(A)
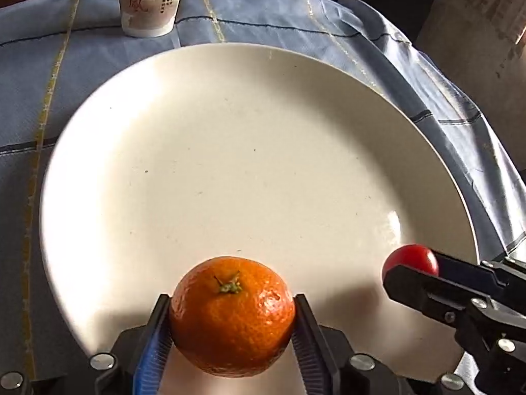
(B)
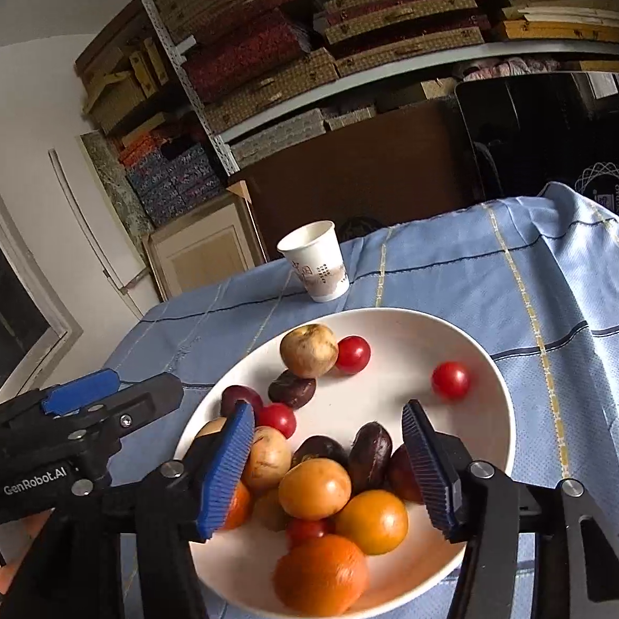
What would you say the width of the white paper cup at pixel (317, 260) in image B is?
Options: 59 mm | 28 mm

59 mm

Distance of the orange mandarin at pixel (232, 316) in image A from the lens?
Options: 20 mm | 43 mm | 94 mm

94 mm

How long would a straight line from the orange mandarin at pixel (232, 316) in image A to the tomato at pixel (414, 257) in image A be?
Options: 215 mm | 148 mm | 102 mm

102 mm

